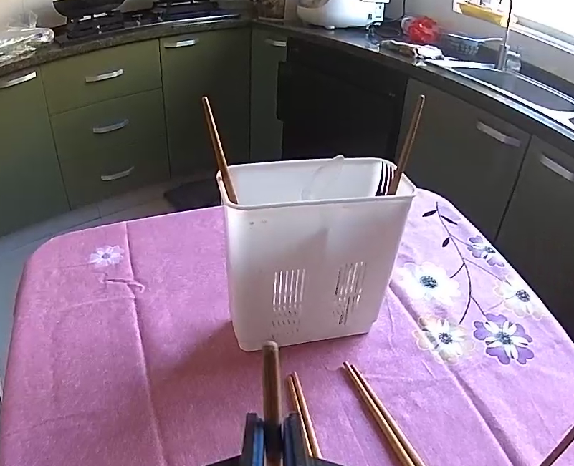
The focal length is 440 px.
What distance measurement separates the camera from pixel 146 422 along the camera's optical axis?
1.049 ft

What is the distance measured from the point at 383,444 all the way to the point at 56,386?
0.290m

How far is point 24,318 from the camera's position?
40.5cm

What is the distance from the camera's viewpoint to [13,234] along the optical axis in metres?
1.637

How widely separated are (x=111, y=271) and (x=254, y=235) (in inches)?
9.62

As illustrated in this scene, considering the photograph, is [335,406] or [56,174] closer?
[335,406]

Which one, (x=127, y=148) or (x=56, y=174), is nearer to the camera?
(x=56, y=174)

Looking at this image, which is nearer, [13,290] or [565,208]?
[565,208]

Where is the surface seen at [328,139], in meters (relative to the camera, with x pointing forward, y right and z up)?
(1.538, 0.146, 0.333)

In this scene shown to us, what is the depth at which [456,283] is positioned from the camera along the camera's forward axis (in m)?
0.487

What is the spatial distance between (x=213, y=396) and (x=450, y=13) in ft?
5.660

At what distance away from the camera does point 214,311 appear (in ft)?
1.408

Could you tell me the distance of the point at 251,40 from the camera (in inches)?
69.96

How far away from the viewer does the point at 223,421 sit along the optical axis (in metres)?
0.326

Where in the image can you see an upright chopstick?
(272, 394)

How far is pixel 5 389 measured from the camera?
0.330 metres

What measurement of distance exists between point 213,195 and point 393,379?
66.92 inches

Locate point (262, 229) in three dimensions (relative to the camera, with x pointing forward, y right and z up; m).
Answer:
(0.305, -0.017, 0.003)
